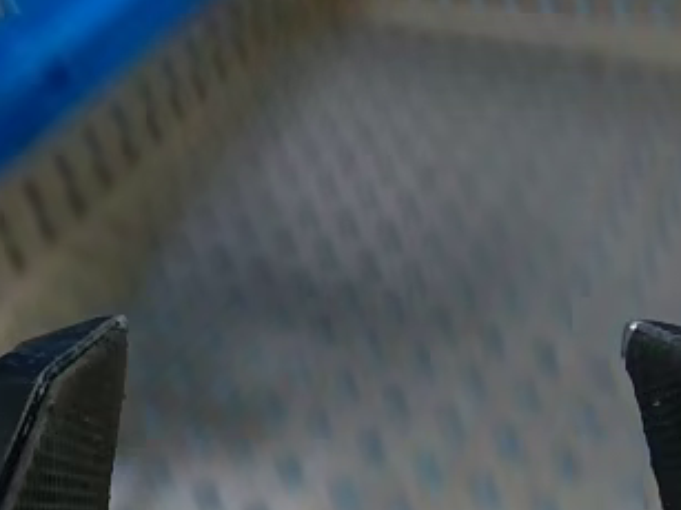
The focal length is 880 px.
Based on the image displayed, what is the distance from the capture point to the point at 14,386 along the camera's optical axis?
0.08m

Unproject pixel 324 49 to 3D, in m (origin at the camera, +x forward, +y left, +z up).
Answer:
(0.357, 0.007, 0.083)

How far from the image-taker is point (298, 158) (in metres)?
0.31

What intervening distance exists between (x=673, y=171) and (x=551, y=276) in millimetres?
62

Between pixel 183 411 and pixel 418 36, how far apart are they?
0.631 feet

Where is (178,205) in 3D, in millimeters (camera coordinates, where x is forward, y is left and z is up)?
(296, 55, 17)

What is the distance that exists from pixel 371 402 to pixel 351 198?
0.278 feet

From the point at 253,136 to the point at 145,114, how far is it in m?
0.04

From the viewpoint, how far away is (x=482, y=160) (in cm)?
30.2

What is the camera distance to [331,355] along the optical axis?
0.24 metres

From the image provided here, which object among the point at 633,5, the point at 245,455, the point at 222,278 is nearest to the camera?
the point at 245,455

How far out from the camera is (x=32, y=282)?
267 mm

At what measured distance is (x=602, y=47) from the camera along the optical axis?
336 millimetres

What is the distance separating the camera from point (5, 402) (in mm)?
74

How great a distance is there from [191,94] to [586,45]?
150 mm

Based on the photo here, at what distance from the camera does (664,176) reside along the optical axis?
288mm

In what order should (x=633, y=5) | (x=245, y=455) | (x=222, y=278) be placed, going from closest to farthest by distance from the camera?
(x=245, y=455) < (x=222, y=278) < (x=633, y=5)

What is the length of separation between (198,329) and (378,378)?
5.5 centimetres

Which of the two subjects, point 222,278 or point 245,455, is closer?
point 245,455

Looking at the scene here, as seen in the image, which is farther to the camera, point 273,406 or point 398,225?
point 398,225

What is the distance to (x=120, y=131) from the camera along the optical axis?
0.976ft

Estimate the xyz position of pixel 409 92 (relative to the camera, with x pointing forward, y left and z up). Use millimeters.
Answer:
(332, -25, 61)

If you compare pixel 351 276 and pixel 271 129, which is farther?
pixel 271 129
